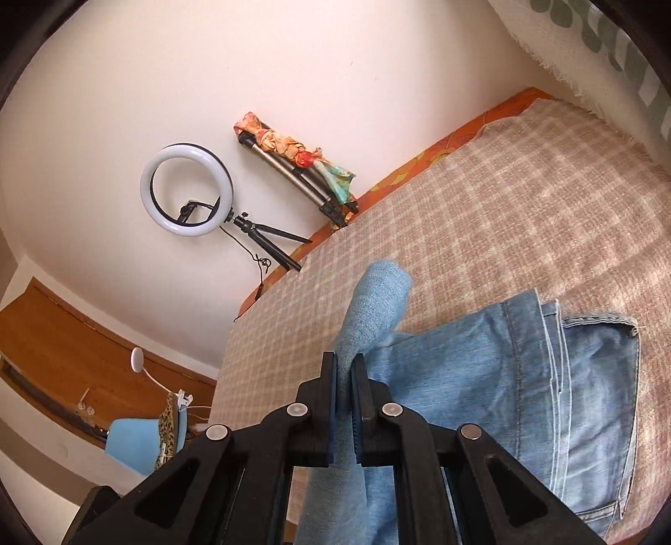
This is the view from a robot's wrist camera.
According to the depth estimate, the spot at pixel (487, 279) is 24.4 centimetres from the camera.
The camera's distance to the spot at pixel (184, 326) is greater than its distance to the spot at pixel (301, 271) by 68.2 centimetres.
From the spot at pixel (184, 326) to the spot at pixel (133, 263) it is 54.6 centimetres.
